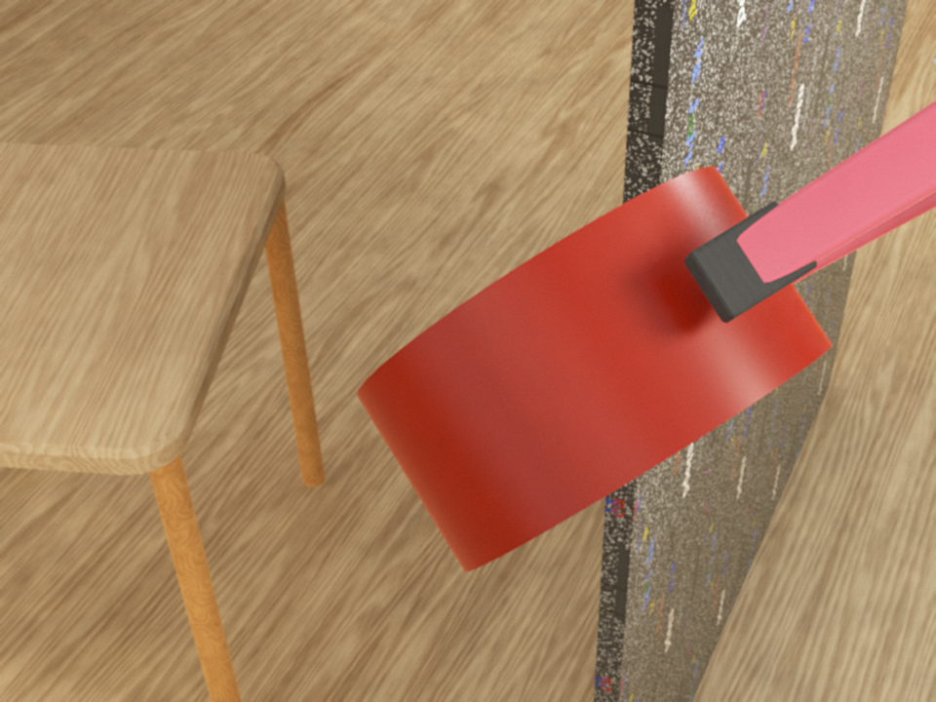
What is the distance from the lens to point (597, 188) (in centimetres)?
209.9

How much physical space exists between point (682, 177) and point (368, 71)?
7.181 feet

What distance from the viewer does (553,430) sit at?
0.864ft

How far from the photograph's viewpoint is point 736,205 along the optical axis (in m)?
0.293

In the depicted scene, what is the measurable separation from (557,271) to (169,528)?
90.7cm

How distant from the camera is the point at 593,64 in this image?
94.43 inches

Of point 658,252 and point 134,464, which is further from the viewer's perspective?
point 134,464

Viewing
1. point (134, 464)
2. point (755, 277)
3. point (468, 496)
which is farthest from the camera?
point (134, 464)

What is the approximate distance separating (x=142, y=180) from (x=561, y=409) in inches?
44.48

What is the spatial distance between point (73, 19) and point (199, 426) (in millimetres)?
1230

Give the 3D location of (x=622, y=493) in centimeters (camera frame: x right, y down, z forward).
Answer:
(10.0, 9.2, 84.9)

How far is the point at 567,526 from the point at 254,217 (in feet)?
1.821

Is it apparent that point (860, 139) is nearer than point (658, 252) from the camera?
No

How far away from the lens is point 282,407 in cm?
173.8

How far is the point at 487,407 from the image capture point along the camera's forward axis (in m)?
0.268

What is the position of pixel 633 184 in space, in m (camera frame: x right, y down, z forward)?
(0.087, -0.088, 0.696)

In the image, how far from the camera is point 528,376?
26.4cm

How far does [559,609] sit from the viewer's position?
147.6 centimetres

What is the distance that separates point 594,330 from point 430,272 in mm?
1691

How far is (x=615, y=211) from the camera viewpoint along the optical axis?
0.267 m

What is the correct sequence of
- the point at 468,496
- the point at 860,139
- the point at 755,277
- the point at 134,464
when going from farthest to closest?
the point at 860,139 → the point at 134,464 → the point at 468,496 → the point at 755,277

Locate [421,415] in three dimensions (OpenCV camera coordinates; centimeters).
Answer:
(-1.0, 1.4, 28.0)

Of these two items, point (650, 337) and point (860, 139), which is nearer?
point (650, 337)
